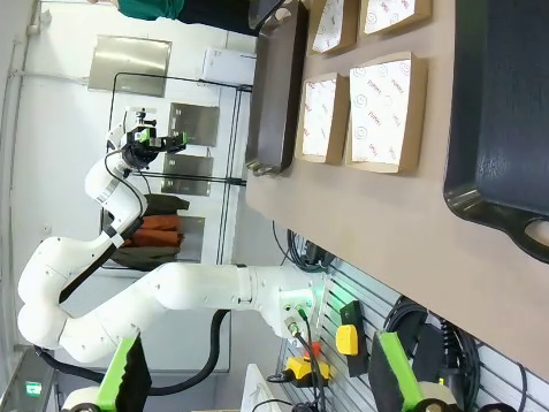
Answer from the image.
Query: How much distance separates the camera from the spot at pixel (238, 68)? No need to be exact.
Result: 429 centimetres
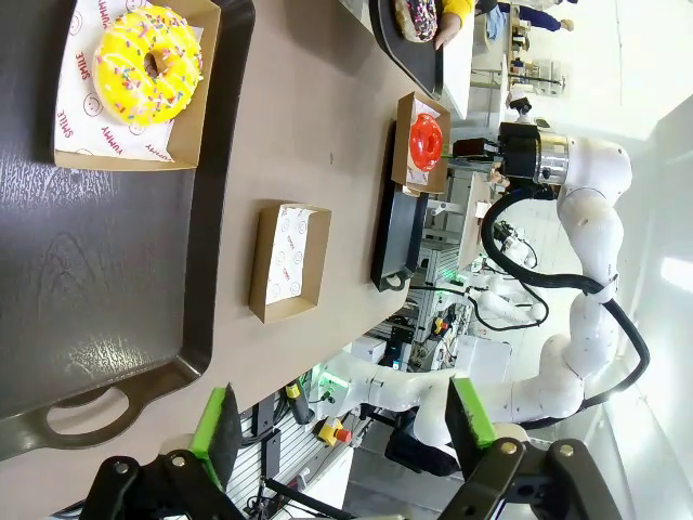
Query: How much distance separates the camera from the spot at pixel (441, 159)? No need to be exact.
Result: 59 centimetres
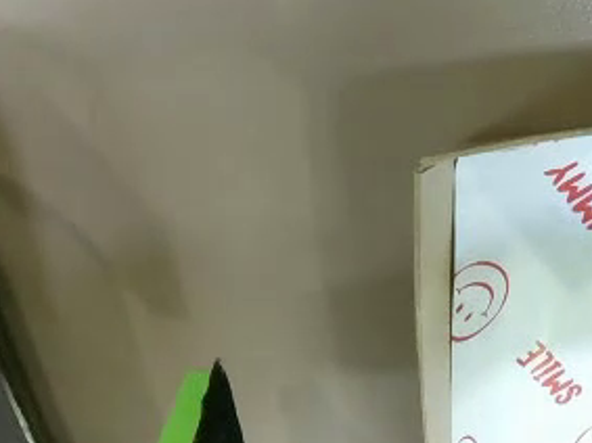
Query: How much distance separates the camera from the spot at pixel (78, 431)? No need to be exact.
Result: 19 centimetres
